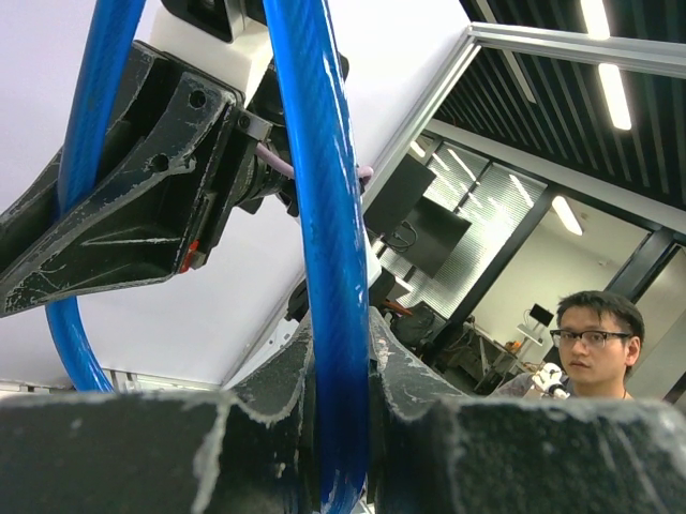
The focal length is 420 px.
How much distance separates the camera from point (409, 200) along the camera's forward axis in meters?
1.03

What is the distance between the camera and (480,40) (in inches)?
31.09

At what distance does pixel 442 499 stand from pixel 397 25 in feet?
2.61

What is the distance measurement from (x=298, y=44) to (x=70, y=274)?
0.481 ft

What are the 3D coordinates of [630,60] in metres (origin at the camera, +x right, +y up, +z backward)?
(0.411, 0.286, -0.605)

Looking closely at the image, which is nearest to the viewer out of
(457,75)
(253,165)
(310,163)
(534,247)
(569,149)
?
(310,163)

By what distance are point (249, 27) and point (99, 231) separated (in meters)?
0.12

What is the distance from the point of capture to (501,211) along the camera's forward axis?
410.2 cm

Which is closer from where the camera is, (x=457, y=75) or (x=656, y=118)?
(x=457, y=75)

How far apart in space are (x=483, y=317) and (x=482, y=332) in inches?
5.78

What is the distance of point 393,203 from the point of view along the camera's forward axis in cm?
101.5

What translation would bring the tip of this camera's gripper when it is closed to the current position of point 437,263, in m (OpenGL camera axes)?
(0.877, -0.058, -4.005)

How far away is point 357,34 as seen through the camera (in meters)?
0.68

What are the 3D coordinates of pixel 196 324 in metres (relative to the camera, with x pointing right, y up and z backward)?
(-0.296, -0.133, -0.807)

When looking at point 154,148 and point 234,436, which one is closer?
point 234,436

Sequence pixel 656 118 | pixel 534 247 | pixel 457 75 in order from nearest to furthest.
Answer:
pixel 457 75, pixel 656 118, pixel 534 247

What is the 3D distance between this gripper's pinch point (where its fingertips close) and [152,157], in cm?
10.5

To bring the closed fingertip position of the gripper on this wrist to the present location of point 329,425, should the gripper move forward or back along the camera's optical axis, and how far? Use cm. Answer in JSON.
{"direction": "back", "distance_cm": 6.3}

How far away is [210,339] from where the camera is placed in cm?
84.7

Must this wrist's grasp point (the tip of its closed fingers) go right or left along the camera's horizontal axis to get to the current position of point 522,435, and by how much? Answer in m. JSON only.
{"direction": "right", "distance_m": 0.016}

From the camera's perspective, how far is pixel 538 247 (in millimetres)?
4016

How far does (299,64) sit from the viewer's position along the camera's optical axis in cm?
7.5

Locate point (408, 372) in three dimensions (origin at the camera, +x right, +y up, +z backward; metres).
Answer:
(0.012, -0.024, -0.085)

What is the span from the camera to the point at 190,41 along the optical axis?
0.665 ft

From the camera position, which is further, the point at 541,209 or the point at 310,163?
the point at 541,209

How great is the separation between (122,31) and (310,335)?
0.12 m

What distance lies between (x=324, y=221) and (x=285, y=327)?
0.49 meters
